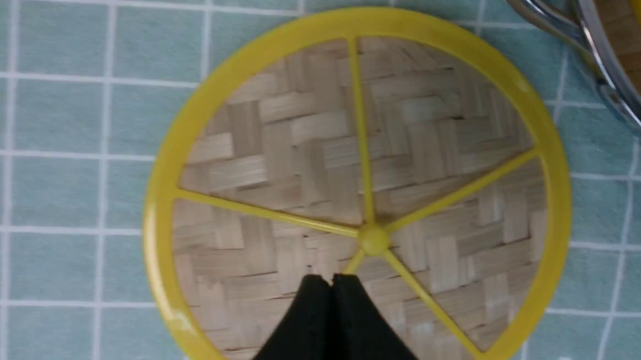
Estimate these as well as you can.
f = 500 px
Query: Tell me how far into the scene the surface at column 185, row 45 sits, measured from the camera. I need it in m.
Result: Approximately 0.240 m
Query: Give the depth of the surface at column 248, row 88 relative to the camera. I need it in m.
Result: Approximately 0.233 m
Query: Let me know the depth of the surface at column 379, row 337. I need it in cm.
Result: Approximately 8.7 cm
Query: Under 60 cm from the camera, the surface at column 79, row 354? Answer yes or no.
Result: Yes
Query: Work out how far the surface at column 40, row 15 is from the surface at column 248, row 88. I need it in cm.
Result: Approximately 10.3 cm
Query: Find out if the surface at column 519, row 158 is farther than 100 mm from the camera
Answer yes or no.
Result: Yes
